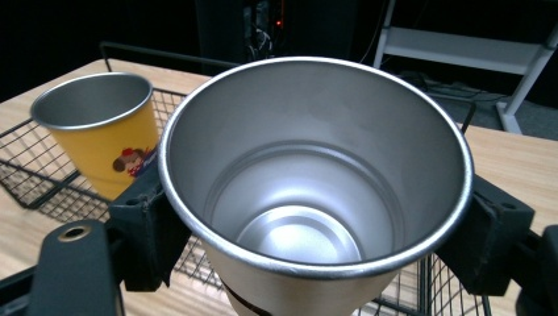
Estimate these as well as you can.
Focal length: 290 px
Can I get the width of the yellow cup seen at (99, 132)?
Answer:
8.3 cm.
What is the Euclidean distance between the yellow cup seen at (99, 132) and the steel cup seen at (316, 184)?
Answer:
16.1 cm.
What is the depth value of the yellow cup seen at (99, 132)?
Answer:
19.8 cm.
